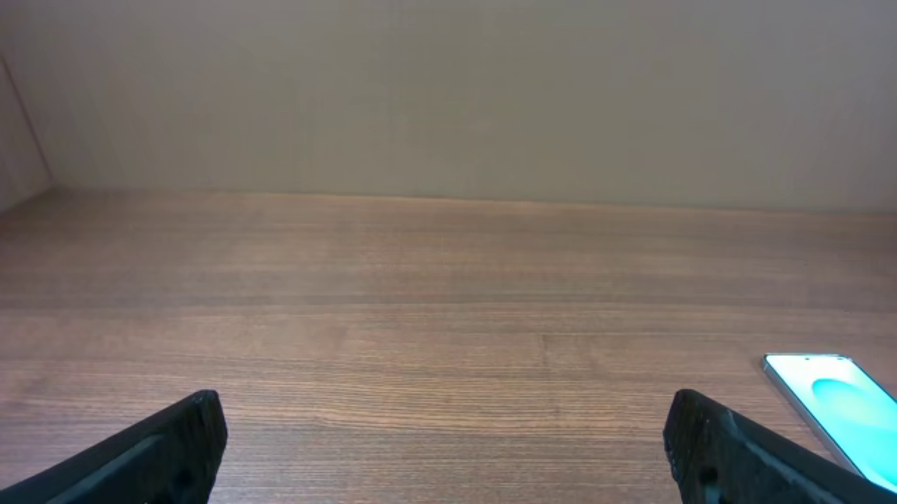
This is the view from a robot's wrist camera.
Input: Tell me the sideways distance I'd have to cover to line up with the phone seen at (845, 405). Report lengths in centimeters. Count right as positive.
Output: 27.8
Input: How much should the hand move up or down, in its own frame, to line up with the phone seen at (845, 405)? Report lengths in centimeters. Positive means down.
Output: 16.2
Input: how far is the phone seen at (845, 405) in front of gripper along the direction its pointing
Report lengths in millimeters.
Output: 166
